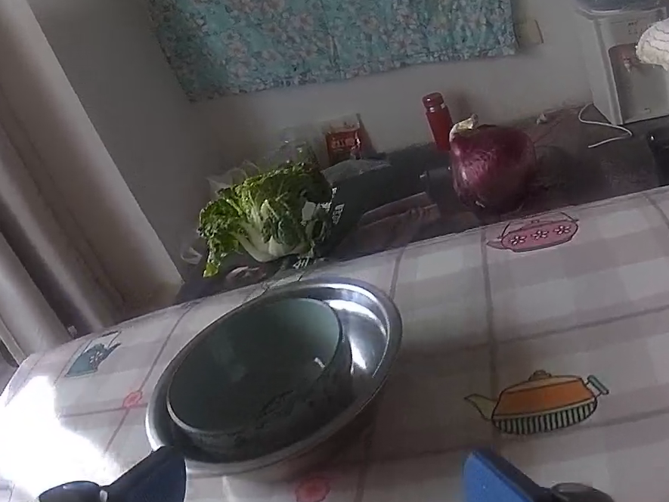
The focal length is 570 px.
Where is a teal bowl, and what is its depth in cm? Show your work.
Location: (266, 373)
Opposite edges: (170, 417), (346, 339)
Size in pixels = sqrt((346 - 170)^2 + (417 - 339)^2) = 193 px
Actual size ≈ 11.0 cm
Depth = focal length * actual size / size in pixels = 570 * 11.0 / 193 = 32.5 cm
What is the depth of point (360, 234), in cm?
64.6
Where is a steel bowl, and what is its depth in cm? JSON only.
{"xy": [371, 319], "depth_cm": 32.7}
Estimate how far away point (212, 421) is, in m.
0.310
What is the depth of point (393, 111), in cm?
190.5
